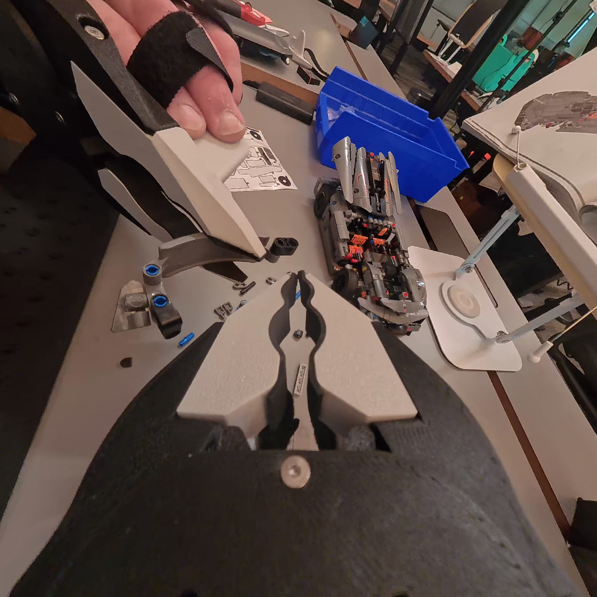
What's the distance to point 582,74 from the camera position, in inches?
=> Estimated at 13.9 inches.
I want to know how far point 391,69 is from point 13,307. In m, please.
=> 4.504 metres or so.
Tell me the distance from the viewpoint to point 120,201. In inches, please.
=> Roughly 5.9 inches.
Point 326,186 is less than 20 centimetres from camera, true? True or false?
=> false
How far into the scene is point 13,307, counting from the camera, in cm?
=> Somewhere near 19.3 centimetres.
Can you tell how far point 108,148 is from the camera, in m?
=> I'd say 0.140 metres.
